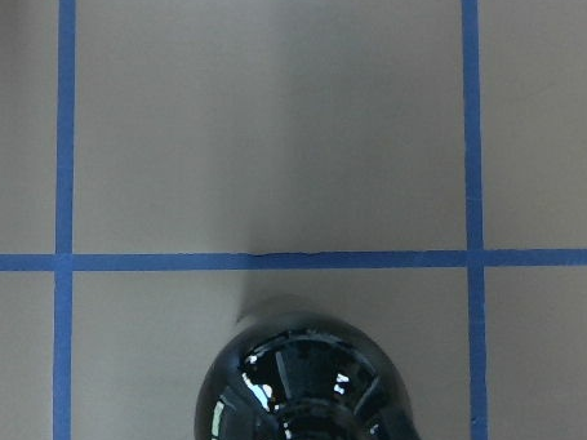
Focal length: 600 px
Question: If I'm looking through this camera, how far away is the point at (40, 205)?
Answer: 34.3 cm

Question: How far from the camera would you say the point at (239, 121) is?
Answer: 35.2 cm

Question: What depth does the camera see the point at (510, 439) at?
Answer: 34.8 cm

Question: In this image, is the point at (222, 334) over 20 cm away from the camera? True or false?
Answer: true

